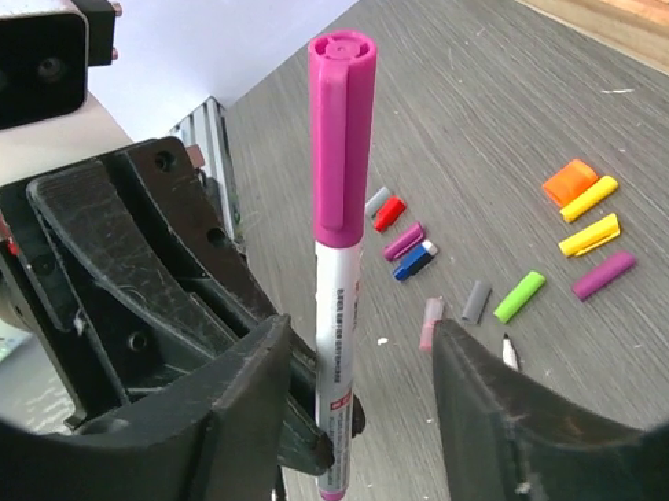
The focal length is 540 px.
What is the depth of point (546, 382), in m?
0.340
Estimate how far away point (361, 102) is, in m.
0.099
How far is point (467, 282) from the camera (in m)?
0.410
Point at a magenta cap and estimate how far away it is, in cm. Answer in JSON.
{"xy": [341, 55], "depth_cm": 9.5}
